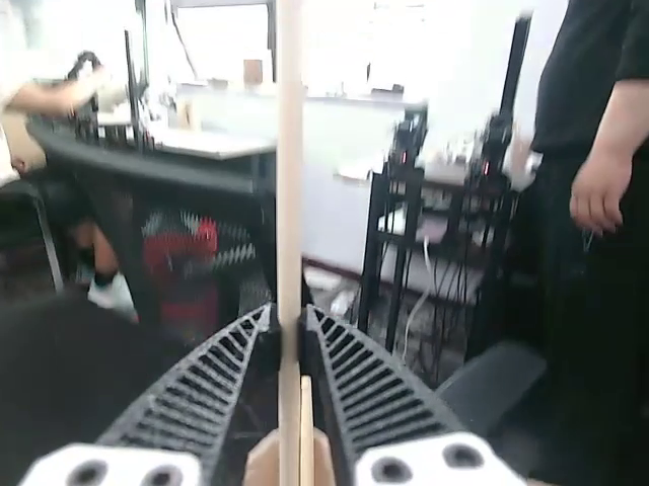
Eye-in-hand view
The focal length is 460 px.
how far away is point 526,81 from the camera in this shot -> approximately 162.6 cm
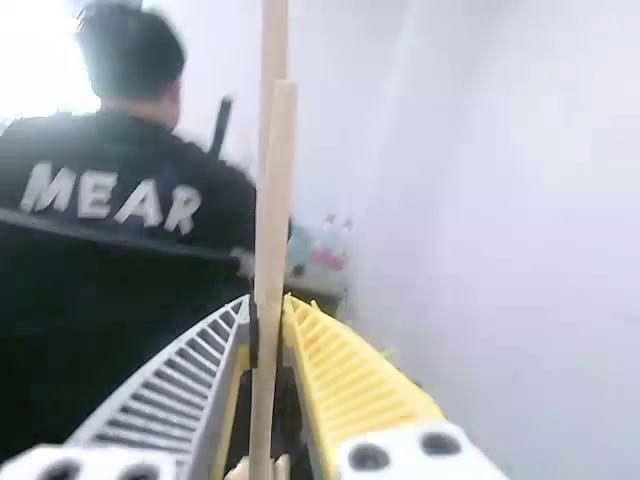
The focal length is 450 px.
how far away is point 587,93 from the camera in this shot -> approximately 84.2 cm
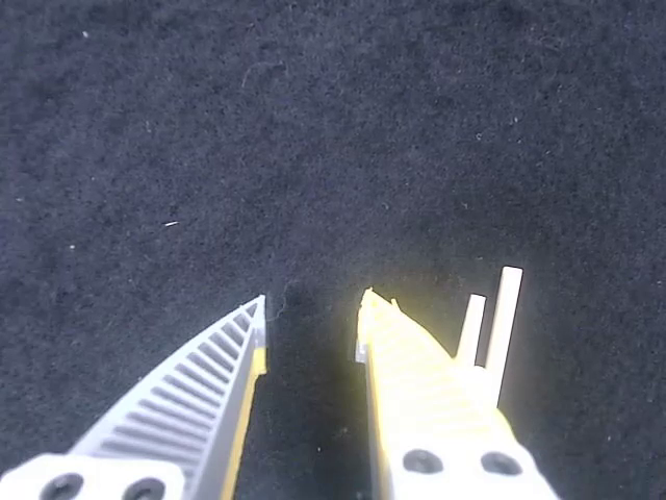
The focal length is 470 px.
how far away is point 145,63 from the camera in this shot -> approximately 12.8 cm
